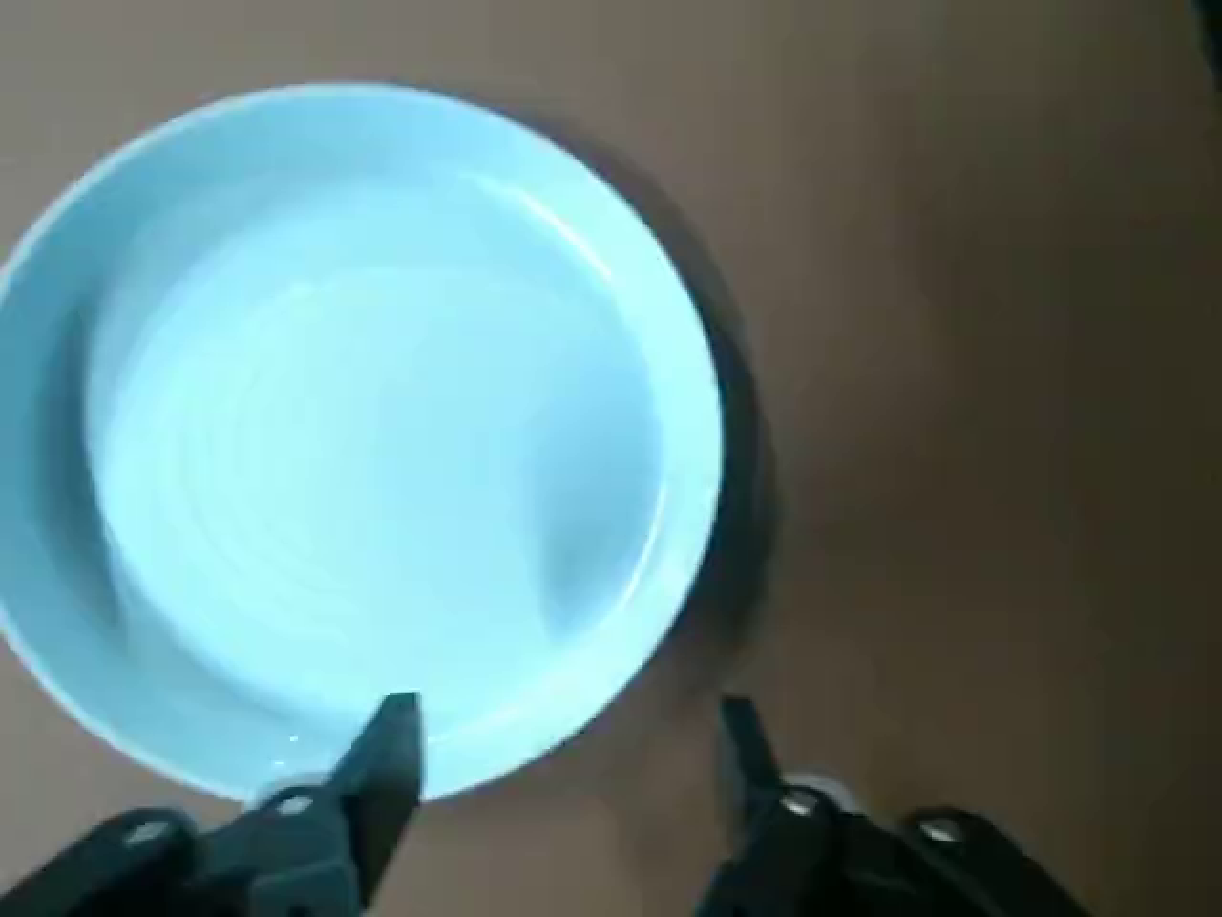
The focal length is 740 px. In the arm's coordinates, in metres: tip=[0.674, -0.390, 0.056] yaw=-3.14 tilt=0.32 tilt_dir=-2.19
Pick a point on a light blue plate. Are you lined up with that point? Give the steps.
Light blue plate: at (363, 440)
Spot straight below the gripper: (554, 693)
Error right in the image: about -0.051 m
Error up in the image: about 0.065 m
Image right, in the arm's axes = (cos(yaw), sin(yaw)) = (cos(-3.14), sin(-3.14)) = (-1.000, -0.002)
Image up, in the arm's axes = (-sin(yaw), cos(yaw)) = (0.002, -1.000)
Move = error right * image right + error up * image up = -0.051 * (-1.000, -0.002) + 0.065 * (0.002, -1.000) = (0.051, -0.065) m
Target = tip + move = (0.674, -0.390) + (0.051, -0.065) = (0.725, -0.455) m
Length of the move = sqrt(0.051^2 + (-0.065)^2) = 0.083 m
Lined up (within 0.02 m)? 0.083 >= 0.02, so no
